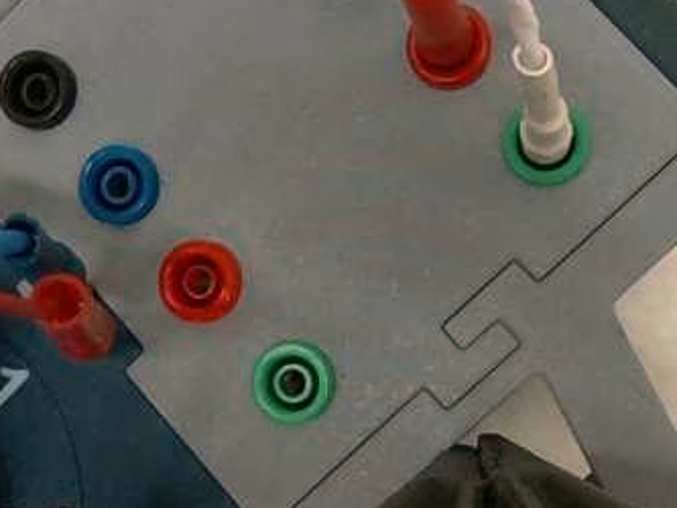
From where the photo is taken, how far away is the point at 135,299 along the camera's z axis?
0.164m

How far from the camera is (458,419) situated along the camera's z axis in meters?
0.149

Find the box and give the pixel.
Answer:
(242, 94)

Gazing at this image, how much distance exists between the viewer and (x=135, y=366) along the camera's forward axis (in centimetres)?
16.2

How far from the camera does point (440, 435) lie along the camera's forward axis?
0.149 metres

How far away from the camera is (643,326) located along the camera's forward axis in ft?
0.679

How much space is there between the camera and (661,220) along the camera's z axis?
14.5cm

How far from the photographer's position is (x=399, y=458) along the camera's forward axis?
0.491ft
